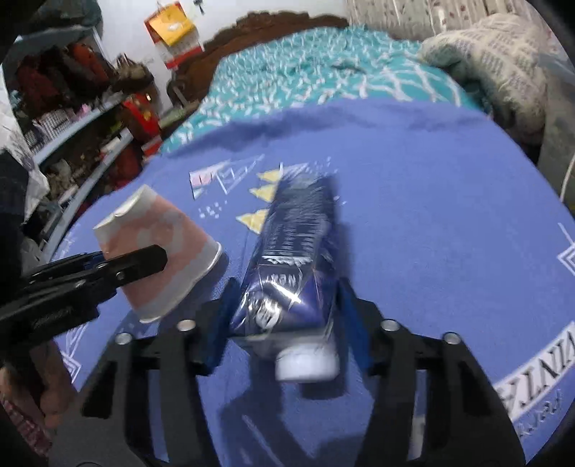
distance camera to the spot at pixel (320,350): 8.8 cm
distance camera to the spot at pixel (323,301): 9.4 cm
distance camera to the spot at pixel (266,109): 52.7 cm
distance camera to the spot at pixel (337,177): 22.8 cm
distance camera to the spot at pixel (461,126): 22.8 cm
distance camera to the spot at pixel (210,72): 146.1 cm
